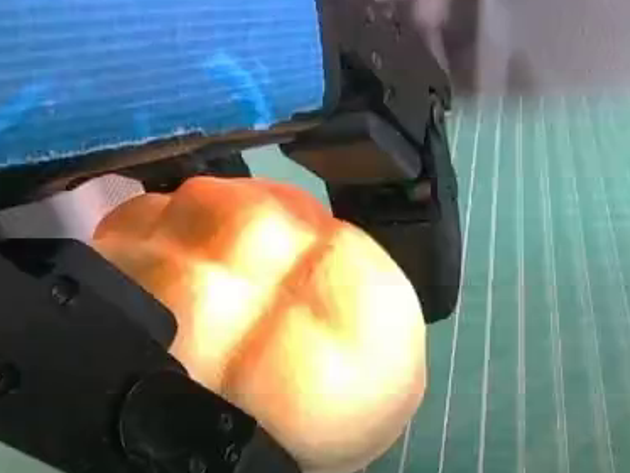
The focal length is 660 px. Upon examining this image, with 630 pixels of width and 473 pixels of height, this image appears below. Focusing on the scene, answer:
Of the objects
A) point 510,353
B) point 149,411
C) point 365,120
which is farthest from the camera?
point 510,353

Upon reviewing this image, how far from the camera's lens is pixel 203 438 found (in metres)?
0.090

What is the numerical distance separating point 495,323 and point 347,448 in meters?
0.097

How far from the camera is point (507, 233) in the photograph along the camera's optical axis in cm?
23.6

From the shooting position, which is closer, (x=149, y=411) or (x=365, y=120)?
(x=149, y=411)

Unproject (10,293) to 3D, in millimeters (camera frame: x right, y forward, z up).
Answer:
(-35, 76, -7)

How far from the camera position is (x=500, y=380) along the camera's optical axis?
179 mm

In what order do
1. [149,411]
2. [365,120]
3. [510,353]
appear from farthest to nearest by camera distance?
1. [510,353]
2. [365,120]
3. [149,411]

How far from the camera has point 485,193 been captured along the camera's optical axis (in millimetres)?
262

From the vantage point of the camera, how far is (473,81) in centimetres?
86.8

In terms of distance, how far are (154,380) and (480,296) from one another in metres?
0.145

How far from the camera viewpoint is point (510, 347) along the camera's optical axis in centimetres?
18.9

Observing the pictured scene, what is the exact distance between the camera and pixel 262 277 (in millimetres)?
116

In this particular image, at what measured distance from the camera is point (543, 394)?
0.563 ft

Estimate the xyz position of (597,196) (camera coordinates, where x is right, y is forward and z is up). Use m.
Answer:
(0.105, 0.245, 0.015)

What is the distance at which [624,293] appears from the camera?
19.8 centimetres

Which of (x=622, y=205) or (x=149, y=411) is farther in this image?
(x=622, y=205)

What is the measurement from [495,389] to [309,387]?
82 millimetres

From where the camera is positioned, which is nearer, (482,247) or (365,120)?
(365,120)

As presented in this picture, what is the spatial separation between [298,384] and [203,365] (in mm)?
16

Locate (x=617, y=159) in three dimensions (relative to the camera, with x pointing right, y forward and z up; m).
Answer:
(0.122, 0.264, 0.031)

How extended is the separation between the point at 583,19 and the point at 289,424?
2.686ft

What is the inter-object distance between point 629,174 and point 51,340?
0.234 meters
